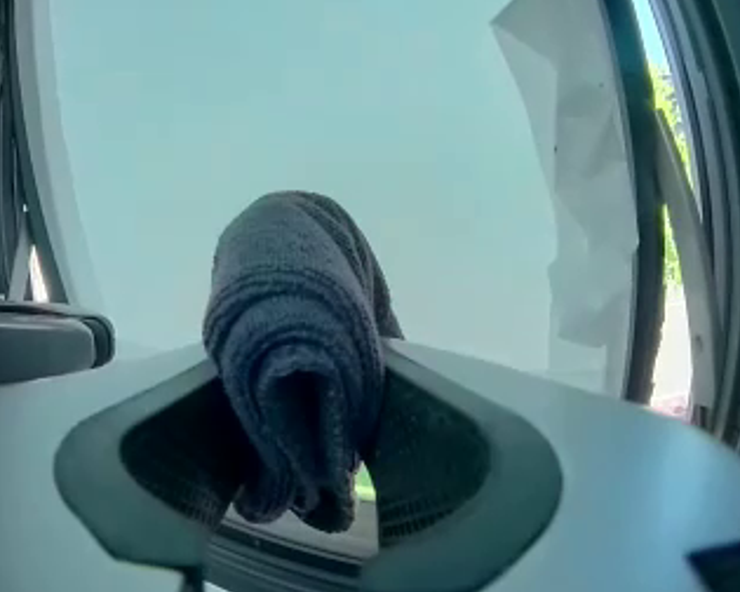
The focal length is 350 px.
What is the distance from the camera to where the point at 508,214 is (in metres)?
0.292

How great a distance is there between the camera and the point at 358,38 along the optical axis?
0.253 meters

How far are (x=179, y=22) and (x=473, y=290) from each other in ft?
1.386

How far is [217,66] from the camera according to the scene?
291 mm

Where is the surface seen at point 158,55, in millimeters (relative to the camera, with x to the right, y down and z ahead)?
(-246, -264, 298)

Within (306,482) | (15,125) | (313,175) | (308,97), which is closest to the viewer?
(306,482)

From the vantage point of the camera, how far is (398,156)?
29.4cm

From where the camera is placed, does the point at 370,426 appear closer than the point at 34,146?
Yes

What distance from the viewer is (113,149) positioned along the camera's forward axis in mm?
371

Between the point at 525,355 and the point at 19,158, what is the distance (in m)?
0.752

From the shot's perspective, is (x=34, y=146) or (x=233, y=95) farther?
(x=34, y=146)

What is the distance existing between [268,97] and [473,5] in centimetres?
20.9

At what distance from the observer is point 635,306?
25.8 cm

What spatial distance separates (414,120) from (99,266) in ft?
1.684

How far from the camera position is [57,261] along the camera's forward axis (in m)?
0.479

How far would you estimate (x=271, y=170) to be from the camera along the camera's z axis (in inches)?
12.97

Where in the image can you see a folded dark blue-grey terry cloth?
(294, 344)

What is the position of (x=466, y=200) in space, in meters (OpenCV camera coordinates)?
(0.084, -0.078, 0.297)
